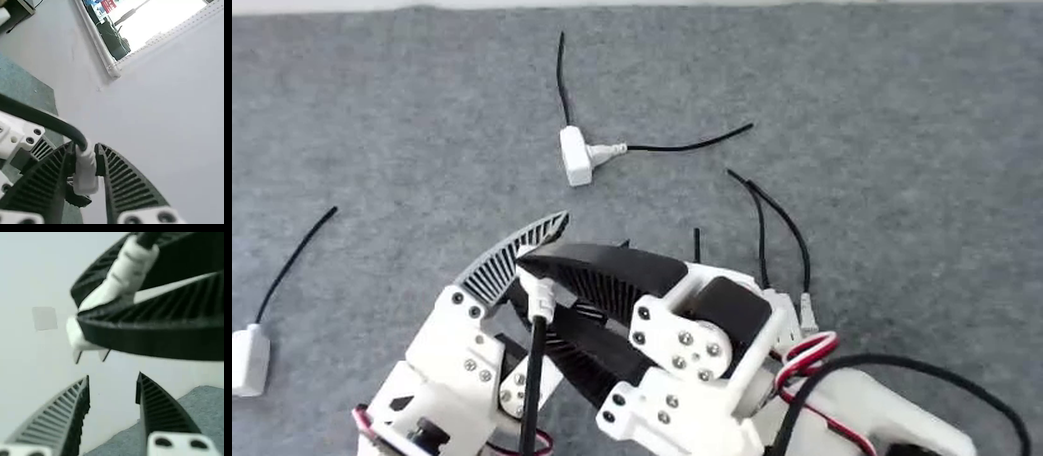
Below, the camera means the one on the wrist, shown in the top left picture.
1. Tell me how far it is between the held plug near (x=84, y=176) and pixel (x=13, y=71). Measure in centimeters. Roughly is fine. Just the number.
62
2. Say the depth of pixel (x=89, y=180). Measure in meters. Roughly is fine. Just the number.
0.12
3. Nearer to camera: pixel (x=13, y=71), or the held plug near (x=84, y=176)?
held plug near (x=84, y=176)
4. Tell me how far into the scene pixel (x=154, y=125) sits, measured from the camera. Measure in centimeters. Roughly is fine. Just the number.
58
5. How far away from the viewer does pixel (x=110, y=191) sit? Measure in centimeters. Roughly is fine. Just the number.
9
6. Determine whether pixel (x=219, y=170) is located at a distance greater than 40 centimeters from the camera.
yes
